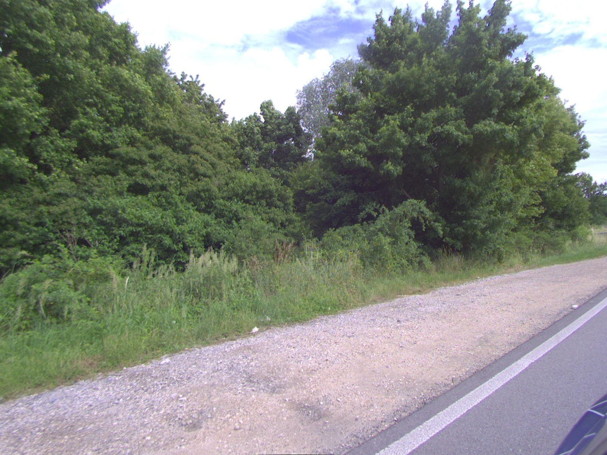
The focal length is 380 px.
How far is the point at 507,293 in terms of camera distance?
27.7ft

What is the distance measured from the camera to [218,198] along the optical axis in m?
11.0

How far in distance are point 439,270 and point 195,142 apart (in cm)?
898

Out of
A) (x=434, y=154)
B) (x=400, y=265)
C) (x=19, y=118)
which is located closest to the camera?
(x=19, y=118)

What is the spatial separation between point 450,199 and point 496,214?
2399 millimetres

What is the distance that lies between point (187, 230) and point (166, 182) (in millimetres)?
2091

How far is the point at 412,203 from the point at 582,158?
662 inches

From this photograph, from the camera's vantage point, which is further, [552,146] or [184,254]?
[552,146]

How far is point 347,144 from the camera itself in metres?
12.9

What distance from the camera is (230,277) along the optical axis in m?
7.31

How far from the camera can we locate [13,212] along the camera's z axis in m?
8.51

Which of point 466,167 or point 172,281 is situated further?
point 466,167

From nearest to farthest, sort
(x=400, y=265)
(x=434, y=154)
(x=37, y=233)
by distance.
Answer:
1. (x=37, y=233)
2. (x=400, y=265)
3. (x=434, y=154)

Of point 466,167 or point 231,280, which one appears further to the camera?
point 466,167

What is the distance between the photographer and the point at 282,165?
96.1 feet

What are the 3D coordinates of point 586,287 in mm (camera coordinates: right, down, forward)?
(6756, 1386, 9125)

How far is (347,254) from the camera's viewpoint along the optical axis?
415 inches

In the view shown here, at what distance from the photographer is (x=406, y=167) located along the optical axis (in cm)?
1460

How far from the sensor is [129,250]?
8.71 metres

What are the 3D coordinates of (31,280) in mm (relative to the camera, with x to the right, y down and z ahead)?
(-3817, 707, 5226)

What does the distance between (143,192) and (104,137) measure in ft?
7.39

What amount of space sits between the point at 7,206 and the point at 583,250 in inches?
885

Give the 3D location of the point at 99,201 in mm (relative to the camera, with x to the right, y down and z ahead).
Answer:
(-4711, -577, 8625)
